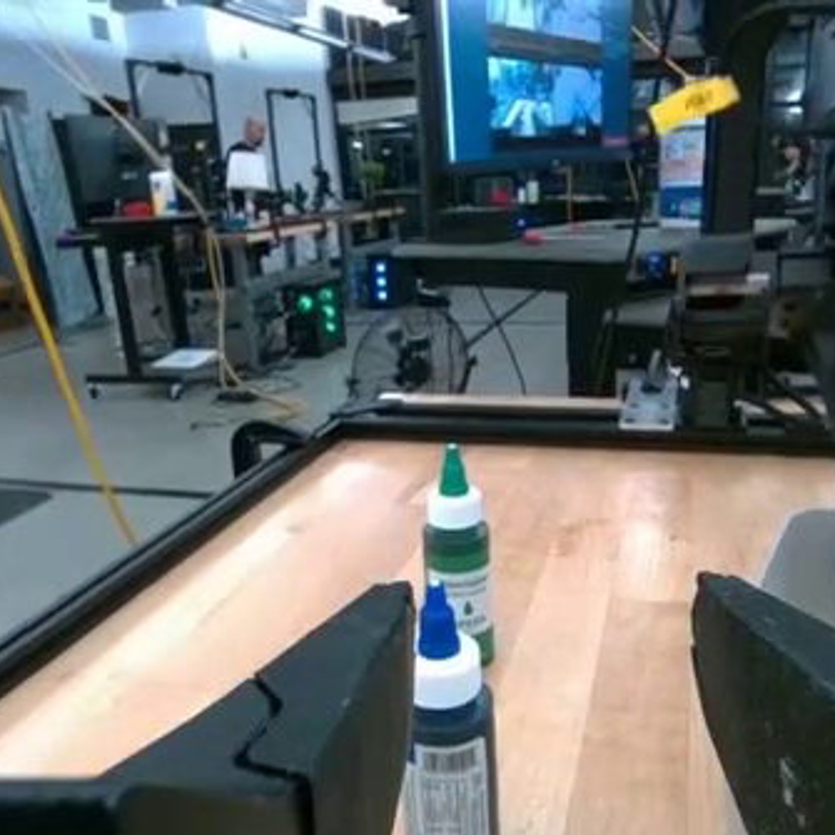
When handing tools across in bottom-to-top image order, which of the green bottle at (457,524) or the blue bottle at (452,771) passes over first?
The blue bottle.
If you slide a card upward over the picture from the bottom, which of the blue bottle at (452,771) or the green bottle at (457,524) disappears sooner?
The blue bottle.
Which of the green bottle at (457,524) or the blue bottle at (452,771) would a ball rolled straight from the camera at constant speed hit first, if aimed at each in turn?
The blue bottle.
